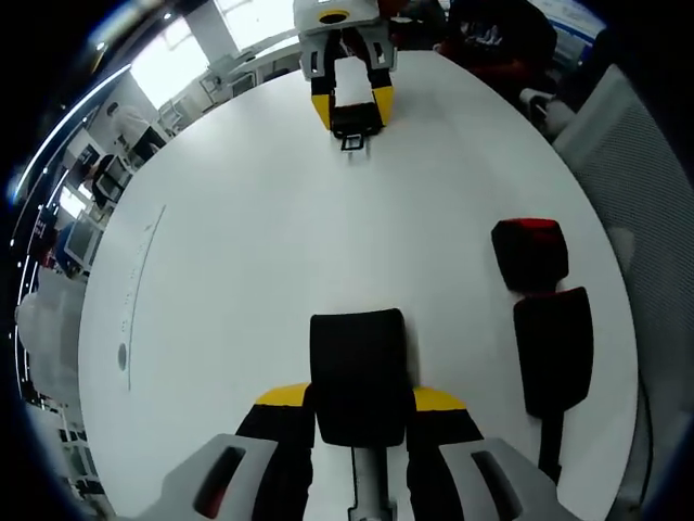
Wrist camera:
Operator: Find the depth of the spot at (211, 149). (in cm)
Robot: 29.7 centimeters.
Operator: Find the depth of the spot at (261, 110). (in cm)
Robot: 31.3 centimeters.
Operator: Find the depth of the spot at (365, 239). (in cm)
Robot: 16.5 centimeters.
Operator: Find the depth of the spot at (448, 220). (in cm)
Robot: 15.7 centimeters.
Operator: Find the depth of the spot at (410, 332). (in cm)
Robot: 13.5 centimeters.
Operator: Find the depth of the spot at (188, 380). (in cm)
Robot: 15.1 centimeters.
